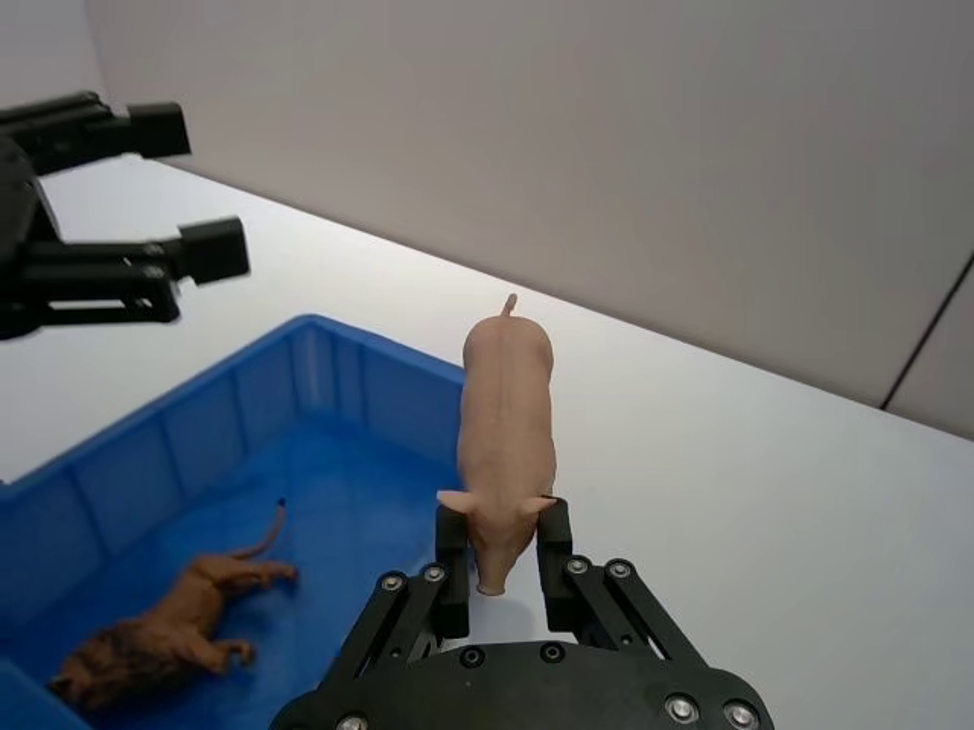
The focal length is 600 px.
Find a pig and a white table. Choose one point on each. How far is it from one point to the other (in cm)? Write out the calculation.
Pig: at (506, 412), depth ~ 17.5 cm
White table: at (731, 458), depth ~ 42.6 cm
Gap across the image ~ 17.8 cm
Depth gap = 42.6 - 17.5 = 25.1 cm
Total distance = sqrt(gap across the image**2 + depth gap**2) = sqrt(17.8**2 + 25.1**2) = 30.8 cm
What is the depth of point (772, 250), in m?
0.484
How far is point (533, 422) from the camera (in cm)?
17.5
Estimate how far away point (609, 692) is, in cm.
10.3
